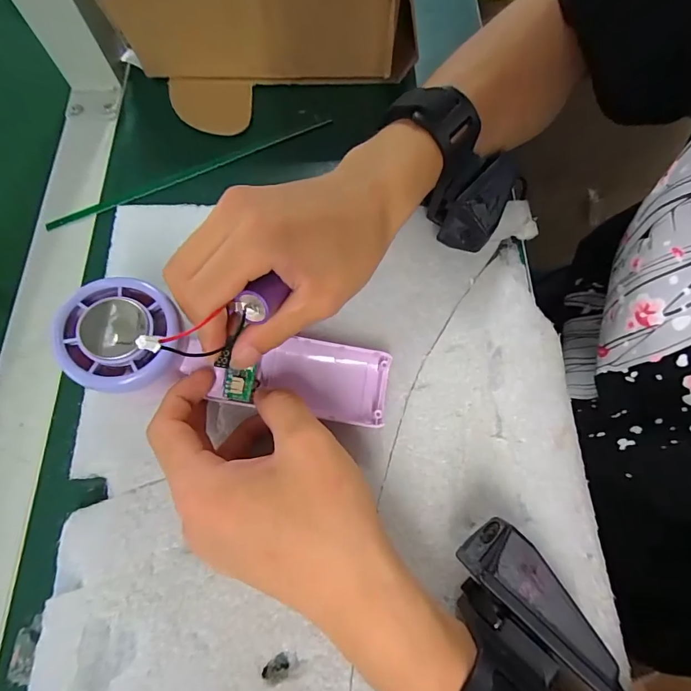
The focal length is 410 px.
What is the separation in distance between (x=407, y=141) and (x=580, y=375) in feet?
0.673

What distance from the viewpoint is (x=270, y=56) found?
312mm

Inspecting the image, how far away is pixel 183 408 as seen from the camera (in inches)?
7.41

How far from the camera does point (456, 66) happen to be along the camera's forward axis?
0.255 m

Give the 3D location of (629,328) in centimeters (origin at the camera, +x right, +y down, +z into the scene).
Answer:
(16.0, -1.0, 22.8)

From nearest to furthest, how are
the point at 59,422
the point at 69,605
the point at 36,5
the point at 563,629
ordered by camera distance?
the point at 563,629, the point at 69,605, the point at 59,422, the point at 36,5

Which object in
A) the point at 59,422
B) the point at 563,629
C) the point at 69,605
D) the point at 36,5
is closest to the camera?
the point at 563,629

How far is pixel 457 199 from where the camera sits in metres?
0.235

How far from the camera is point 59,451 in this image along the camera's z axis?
23.8 centimetres

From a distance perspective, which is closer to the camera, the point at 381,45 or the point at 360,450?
the point at 360,450

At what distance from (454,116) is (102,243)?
0.251m

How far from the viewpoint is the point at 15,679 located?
0.199 metres

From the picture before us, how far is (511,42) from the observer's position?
0.249m

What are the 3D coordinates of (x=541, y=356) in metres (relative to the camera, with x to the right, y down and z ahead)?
(0.118, 0.007, 0.244)

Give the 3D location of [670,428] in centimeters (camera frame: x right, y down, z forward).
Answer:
(17.7, 4.5, 22.1)

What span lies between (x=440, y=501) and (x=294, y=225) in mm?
159

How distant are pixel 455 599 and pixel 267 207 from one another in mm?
207

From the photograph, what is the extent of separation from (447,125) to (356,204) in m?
0.080

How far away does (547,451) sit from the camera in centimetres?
22.5

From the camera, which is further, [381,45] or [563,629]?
[381,45]

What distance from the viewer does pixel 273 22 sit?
0.289m

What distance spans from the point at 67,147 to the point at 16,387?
18.8 centimetres

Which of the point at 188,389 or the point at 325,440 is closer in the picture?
the point at 325,440
